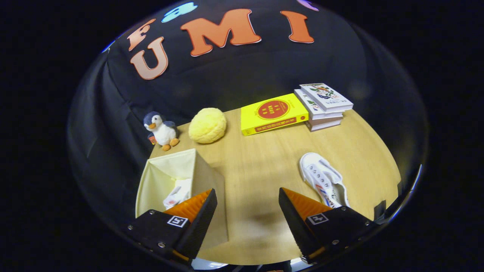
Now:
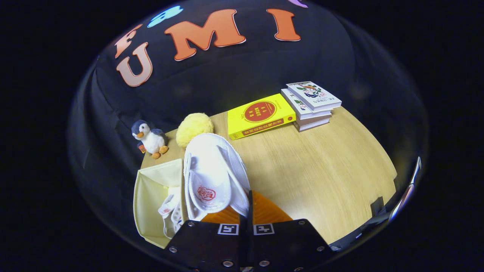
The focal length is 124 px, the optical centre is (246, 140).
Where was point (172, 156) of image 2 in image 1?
[183, 149]
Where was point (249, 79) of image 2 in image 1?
[264, 78]
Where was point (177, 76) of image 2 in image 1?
[192, 71]
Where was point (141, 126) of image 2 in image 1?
[154, 117]
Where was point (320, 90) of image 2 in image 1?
[332, 92]
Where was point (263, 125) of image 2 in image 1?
[276, 122]
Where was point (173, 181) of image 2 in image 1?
[182, 172]
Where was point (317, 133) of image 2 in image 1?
[328, 134]
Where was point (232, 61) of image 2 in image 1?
[248, 59]
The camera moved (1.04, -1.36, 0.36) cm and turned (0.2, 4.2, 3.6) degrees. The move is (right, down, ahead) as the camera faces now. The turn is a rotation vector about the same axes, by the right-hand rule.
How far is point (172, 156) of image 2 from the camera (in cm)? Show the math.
Match in image 1: (183, 149)
Lens distortion: too large to triangulate
Estimated depth ≈ 49.5 cm
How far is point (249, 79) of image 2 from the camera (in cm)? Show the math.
Match in image 1: (264, 78)
Lens distortion: too large to triangulate
Estimated depth ≈ 57.4 cm
